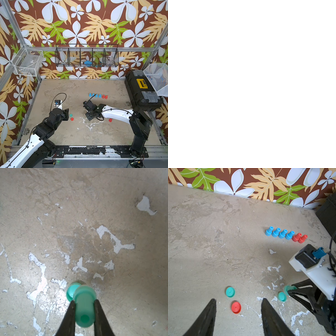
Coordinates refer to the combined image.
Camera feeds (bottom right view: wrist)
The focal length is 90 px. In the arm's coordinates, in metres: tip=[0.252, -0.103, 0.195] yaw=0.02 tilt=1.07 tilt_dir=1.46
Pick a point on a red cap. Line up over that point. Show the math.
Red cap: at (236, 307)
Going straight down, the gripper lands at: (222, 312)
Error right in the picture ≈ 0.036 m
Error up in the picture ≈ 0.009 m
Picture right, in the arm's axes = (cos(yaw), sin(yaw)) = (cos(0.02), sin(0.02)) = (1.000, 0.020)
Picture up, in the arm's axes = (-sin(yaw), cos(yaw)) = (-0.020, 1.000)
Move = error right · picture right + error up · picture up = 0.036 · (1.000, 0.020) + 0.009 · (-0.020, 1.000) = (0.036, 0.010) m
Target = tip + move = (0.252, -0.103) + (0.036, 0.010) = (0.288, -0.093) m
Distance to move = √(0.036² + 0.010²) = 0.037 m
Already lined up (within 0.02 m)? 0.037 ≥ 0.02, so no
